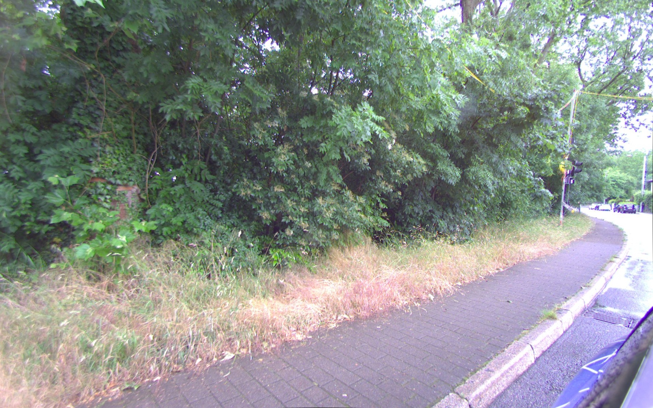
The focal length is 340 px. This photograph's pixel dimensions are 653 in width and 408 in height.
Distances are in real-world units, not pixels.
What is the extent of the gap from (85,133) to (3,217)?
1.13m

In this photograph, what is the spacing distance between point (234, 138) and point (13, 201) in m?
2.41

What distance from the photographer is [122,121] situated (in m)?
3.98

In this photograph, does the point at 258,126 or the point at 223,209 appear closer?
the point at 258,126

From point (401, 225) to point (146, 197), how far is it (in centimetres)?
578

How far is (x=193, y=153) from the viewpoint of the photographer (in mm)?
4339

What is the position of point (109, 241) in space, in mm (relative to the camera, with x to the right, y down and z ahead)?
(-1994, 375, 3159)

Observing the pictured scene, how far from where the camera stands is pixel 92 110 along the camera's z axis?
380 centimetres

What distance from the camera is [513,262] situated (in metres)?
7.35

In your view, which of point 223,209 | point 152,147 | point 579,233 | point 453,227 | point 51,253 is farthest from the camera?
point 579,233

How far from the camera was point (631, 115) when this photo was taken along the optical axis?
940 inches

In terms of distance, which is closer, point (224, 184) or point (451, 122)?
point (224, 184)

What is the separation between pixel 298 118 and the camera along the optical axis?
4735mm

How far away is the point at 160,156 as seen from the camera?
438 cm

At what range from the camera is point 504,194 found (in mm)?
11656

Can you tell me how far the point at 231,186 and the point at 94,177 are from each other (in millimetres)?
1581

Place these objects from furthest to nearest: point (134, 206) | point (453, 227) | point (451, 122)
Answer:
point (453, 227)
point (451, 122)
point (134, 206)

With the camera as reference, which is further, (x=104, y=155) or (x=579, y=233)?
(x=579, y=233)

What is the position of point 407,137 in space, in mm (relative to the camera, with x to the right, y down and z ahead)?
(1861, -1322, 7370)

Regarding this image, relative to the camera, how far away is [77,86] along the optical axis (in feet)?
12.5

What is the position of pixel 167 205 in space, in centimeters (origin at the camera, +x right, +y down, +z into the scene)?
(-189, 6, 412)

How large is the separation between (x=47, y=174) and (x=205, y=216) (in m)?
1.70

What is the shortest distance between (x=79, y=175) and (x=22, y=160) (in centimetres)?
48
